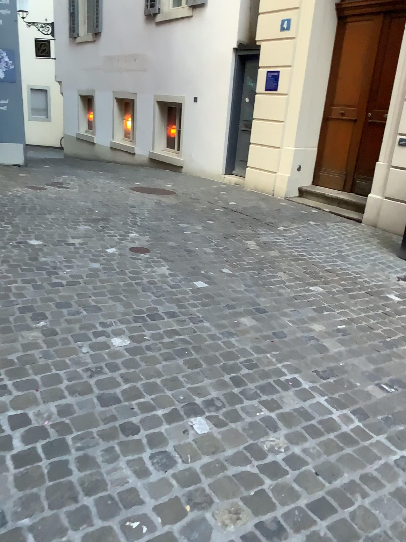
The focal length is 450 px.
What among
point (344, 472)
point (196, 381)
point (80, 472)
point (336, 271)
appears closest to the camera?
point (80, 472)

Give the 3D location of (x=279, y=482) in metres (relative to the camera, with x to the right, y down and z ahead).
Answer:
(0.27, 0.78, 1.61)

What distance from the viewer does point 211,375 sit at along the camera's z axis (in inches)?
86.8

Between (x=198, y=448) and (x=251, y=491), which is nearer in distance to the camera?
(x=251, y=491)

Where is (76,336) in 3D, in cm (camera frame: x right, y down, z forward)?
(-66, 37, 234)

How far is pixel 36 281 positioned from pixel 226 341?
1311mm

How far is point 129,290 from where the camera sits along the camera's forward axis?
9.87 ft

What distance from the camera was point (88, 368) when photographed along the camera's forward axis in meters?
2.09

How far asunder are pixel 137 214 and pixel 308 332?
8.77ft

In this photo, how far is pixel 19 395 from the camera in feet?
6.04

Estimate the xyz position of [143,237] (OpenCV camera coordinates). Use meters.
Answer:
(-0.54, -0.26, 4.14)

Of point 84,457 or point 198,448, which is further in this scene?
point 198,448

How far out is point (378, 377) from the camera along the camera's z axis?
2400 mm

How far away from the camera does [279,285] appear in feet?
11.4

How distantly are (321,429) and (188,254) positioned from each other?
2.23m

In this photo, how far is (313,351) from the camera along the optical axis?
2586 mm

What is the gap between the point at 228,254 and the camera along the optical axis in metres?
4.07

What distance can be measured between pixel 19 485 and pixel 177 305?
62.8 inches

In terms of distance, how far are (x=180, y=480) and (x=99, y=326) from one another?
1.13 meters

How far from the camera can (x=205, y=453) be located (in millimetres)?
1692

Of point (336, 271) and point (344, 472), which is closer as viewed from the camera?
point (344, 472)

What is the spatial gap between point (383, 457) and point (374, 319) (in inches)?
57.2

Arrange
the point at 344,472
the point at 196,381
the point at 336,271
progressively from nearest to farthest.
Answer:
the point at 344,472 < the point at 196,381 < the point at 336,271
